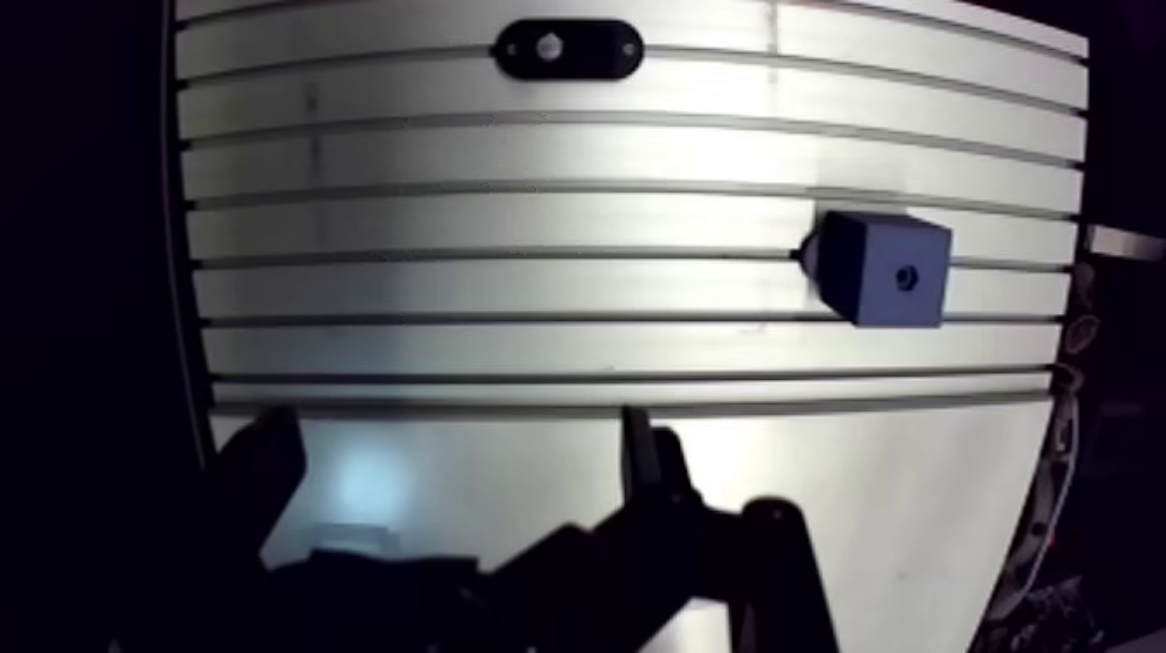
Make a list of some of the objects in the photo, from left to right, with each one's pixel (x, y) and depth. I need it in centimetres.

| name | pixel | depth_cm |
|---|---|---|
| black oval plate | [589, 49] | 43.3 |
| blue block | [875, 270] | 42.8 |

